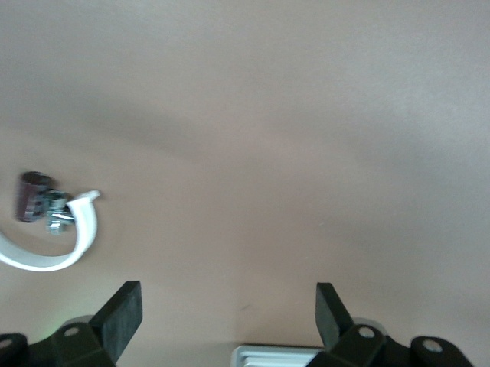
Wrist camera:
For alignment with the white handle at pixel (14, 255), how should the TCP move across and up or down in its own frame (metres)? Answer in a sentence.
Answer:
To center the white handle at pixel (14, 255) on the tool axis, the gripper moves 0.315m to the left and 0.055m down.
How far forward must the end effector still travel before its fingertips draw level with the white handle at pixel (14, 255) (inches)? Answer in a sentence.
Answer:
The approach depth from the fingertips to the white handle at pixel (14, 255) is about 9.5in.
